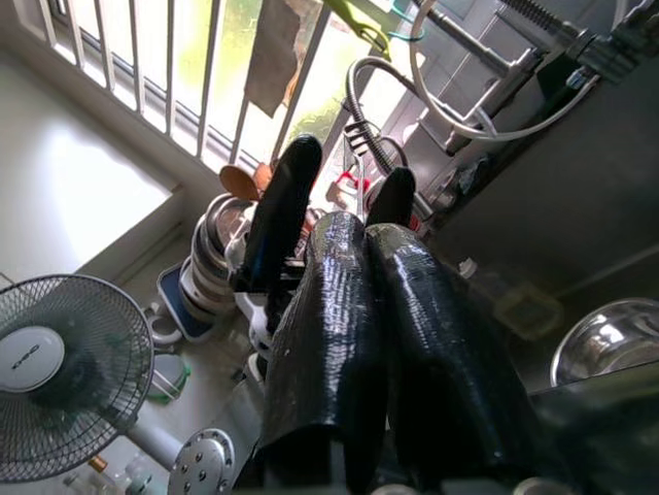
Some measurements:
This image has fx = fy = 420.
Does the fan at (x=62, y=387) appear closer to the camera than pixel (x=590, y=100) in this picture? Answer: no
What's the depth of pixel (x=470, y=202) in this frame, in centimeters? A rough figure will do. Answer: I'd say 63 cm.
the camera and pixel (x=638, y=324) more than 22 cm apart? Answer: yes
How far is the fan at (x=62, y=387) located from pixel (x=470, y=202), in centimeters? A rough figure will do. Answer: Roughly 79 cm.
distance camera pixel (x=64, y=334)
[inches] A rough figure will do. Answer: 30 in or so.
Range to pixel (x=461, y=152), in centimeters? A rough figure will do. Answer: Its depth is about 64 cm.
